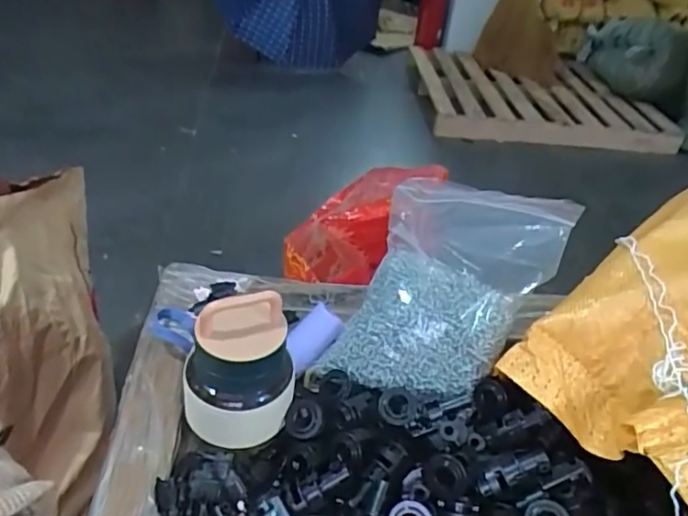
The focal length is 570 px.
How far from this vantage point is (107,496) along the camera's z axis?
0.37 m

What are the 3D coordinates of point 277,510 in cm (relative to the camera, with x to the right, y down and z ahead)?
(-4.1, 15.5, 35.2)

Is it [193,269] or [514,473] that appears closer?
[514,473]

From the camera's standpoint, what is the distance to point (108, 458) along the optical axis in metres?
0.40

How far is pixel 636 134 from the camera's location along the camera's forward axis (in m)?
2.50

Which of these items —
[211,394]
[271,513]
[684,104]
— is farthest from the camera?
[684,104]

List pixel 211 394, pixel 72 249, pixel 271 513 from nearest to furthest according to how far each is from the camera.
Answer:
1. pixel 271 513
2. pixel 211 394
3. pixel 72 249

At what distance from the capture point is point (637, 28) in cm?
240.3

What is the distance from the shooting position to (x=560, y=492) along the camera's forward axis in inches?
14.27

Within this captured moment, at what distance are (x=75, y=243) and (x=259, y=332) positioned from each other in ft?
2.22

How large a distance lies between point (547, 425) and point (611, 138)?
2.45m

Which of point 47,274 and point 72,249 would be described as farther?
point 72,249

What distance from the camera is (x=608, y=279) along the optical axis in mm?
427

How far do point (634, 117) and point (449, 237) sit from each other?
8.160ft

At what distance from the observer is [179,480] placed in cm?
38.6

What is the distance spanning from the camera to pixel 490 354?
17.33 inches

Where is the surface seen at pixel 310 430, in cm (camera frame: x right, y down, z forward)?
(-2.4, 12.3, 40.8)

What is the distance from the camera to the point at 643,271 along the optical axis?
41.0 cm

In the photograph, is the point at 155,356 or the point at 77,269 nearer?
the point at 155,356

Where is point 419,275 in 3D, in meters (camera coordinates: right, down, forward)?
(0.060, 0.014, 0.452)

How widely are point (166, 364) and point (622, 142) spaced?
2520 millimetres

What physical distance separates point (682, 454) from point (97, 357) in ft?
2.63

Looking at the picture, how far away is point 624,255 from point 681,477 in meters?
0.17
